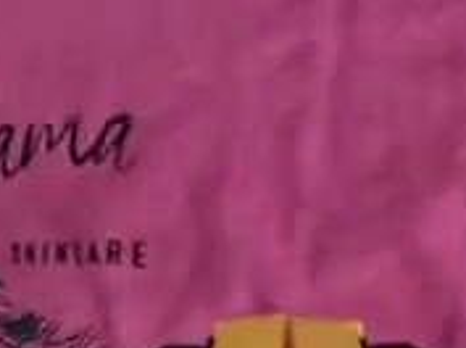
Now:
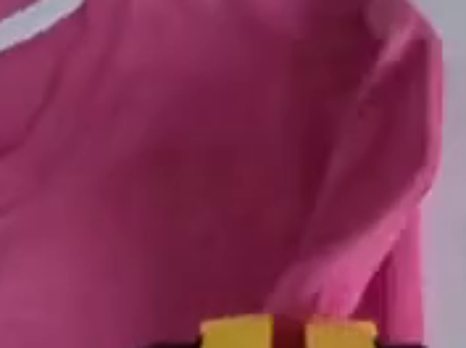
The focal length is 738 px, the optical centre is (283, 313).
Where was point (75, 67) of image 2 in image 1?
out of view
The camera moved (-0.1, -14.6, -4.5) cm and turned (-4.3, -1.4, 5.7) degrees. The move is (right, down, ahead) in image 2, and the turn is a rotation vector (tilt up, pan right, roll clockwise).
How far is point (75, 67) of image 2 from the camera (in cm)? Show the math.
Same point in image 1: out of view, so can't triangulate
Depth ~ 26.8 cm
